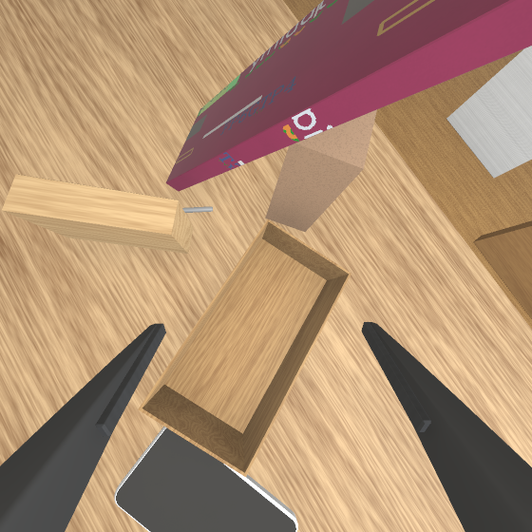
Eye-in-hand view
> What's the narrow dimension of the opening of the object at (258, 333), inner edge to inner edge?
8.6 cm
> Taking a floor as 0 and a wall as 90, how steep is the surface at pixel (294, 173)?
90 deg
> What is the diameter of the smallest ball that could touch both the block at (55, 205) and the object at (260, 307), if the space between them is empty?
5.4 cm
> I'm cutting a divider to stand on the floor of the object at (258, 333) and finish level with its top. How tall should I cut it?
4.8 cm
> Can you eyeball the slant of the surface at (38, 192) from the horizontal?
0 deg
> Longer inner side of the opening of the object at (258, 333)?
17.0 cm
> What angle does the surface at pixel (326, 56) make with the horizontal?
49 deg
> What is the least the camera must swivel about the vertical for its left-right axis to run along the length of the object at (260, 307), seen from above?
58 deg
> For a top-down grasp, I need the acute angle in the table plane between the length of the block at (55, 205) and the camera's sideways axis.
6 deg
